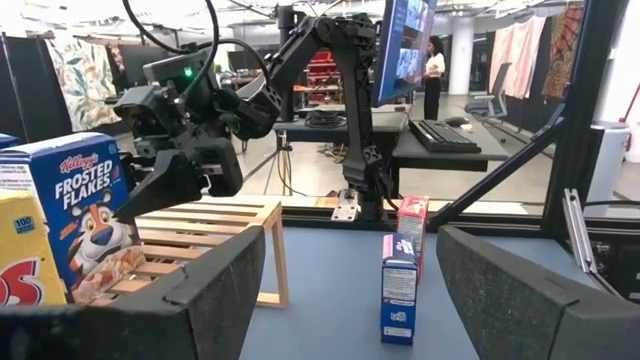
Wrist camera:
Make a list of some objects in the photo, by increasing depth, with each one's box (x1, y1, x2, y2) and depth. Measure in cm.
yellow cereal box: [0, 189, 66, 306]; 14.9 cm
blue cereal box: [380, 234, 418, 345]; 36.7 cm
red small box: [397, 196, 429, 281]; 49.0 cm
computer monitor: [372, 0, 437, 107]; 100.3 cm
black keyboard: [409, 120, 481, 153]; 107.9 cm
white cylindrical bin: [584, 122, 630, 217]; 122.0 cm
black computer mouse: [445, 117, 469, 127]; 139.2 cm
gray office chair: [464, 63, 511, 125]; 456.8 cm

